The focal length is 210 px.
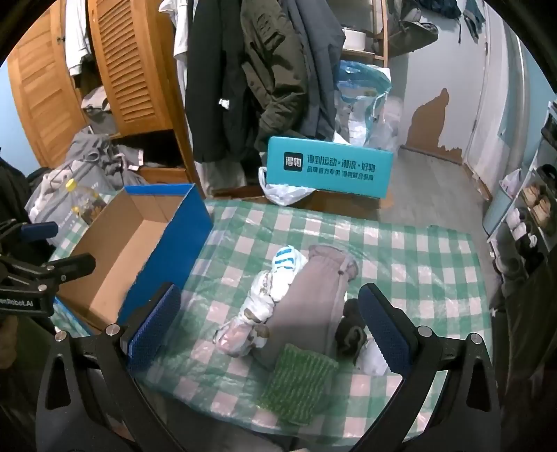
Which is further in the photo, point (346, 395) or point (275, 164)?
point (275, 164)

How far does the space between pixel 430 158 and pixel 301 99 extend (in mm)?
1436

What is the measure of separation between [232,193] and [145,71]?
665 millimetres

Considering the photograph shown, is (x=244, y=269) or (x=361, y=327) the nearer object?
(x=361, y=327)

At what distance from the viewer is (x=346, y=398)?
0.689 ft

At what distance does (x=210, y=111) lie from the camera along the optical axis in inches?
22.98

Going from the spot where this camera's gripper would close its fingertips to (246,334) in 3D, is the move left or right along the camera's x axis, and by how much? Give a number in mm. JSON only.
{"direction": "left", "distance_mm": 33}

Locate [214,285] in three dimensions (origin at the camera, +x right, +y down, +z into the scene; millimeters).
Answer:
(-93, 103, 347)

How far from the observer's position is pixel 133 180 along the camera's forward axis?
95.4 centimetres

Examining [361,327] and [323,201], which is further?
[323,201]

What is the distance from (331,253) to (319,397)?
215 millimetres

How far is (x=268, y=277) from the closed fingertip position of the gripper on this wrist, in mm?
198

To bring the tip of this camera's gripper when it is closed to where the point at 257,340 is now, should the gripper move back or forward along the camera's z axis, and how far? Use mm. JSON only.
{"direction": "forward", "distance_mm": 130}

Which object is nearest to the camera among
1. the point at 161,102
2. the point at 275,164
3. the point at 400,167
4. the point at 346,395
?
the point at 346,395

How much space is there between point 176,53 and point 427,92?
1.54m

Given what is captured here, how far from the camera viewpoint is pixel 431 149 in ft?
4.17

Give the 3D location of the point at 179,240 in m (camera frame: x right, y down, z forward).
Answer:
(-0.147, 0.025, 0.331)

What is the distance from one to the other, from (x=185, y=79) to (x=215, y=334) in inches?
30.44

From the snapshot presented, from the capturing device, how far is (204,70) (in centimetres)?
50.1

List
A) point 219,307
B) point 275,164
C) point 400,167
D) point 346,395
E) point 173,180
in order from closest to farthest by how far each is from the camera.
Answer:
point 346,395, point 219,307, point 275,164, point 173,180, point 400,167

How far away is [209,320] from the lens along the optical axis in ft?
1.01

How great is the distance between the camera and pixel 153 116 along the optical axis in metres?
0.72

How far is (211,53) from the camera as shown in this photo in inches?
18.39

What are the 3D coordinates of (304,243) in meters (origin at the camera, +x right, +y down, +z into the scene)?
(0.067, 0.036, 0.406)

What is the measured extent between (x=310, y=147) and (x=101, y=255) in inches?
22.62

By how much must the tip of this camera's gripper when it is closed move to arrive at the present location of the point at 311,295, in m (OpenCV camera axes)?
(0.060, 0.065, 0.165)

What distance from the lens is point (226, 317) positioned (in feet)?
1.03
